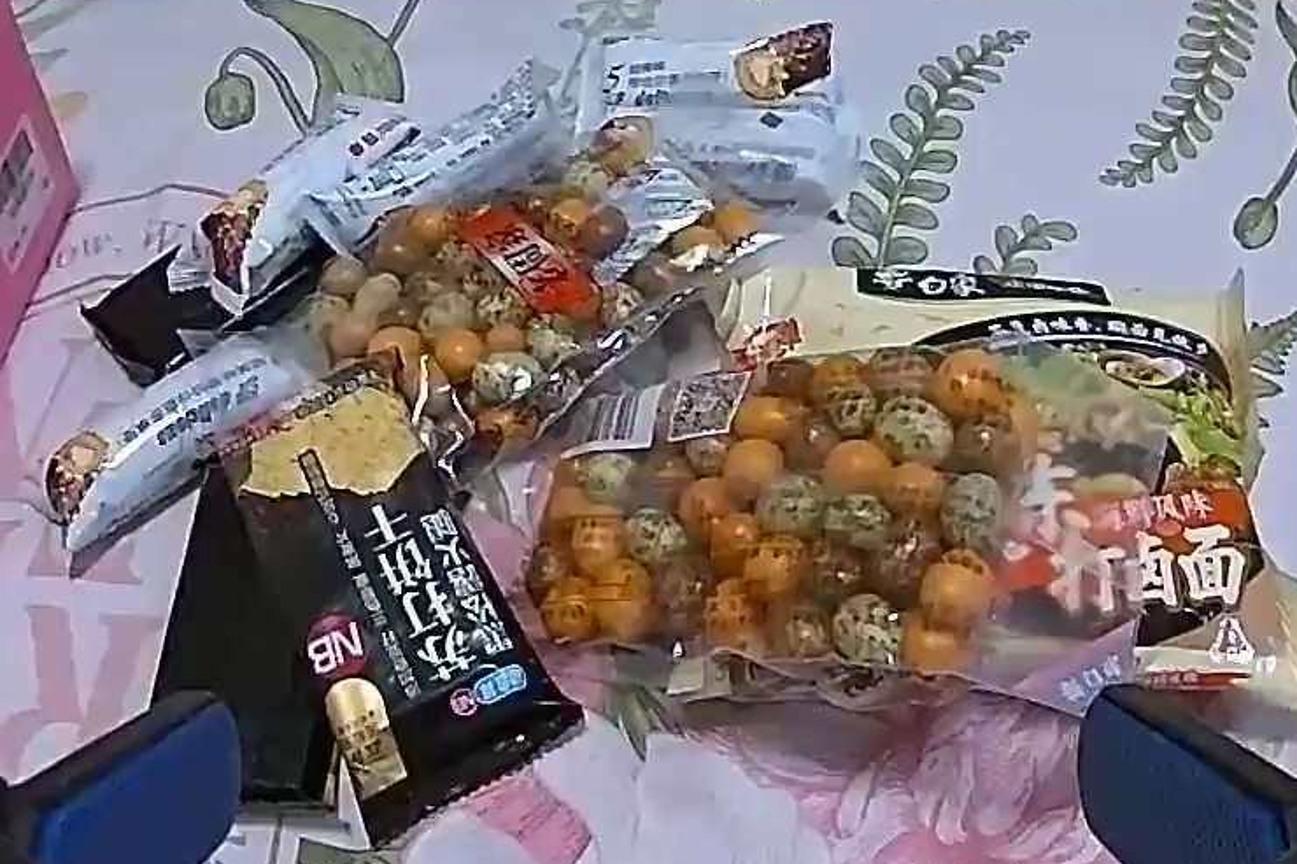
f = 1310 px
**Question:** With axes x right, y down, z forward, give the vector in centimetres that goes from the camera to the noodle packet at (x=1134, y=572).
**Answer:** (11.5, 3.9, 29.6)

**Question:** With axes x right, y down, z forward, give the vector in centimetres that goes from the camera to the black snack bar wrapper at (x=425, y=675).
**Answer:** (-5.8, 6.8, 32.5)

